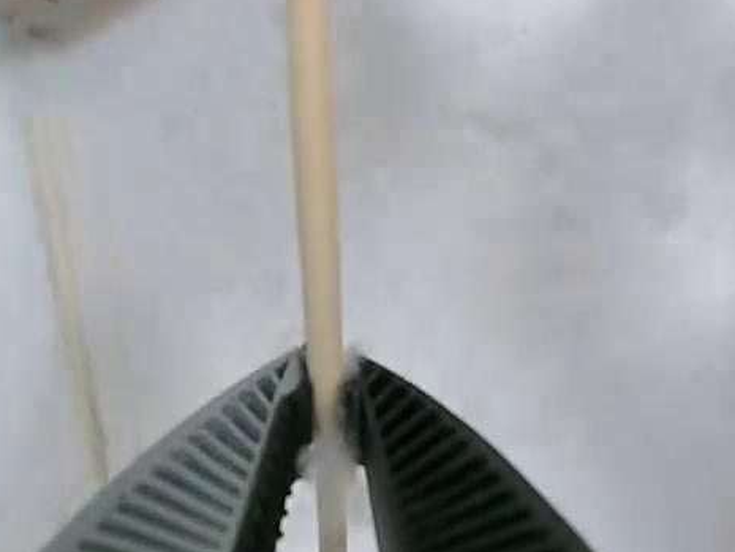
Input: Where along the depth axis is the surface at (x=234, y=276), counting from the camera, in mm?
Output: 247
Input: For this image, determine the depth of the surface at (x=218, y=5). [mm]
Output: 220
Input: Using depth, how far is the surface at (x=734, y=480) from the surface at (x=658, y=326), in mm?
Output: 65
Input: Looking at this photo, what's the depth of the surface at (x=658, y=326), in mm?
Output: 241
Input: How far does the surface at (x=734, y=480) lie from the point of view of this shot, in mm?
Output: 259
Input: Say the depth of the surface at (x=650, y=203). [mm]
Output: 229
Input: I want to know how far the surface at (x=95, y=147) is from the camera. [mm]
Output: 238
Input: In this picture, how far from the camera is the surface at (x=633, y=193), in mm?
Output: 228
